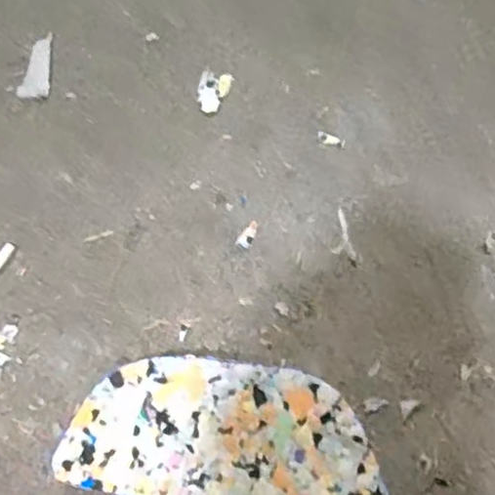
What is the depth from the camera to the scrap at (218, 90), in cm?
74.5
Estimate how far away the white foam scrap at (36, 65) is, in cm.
74.8
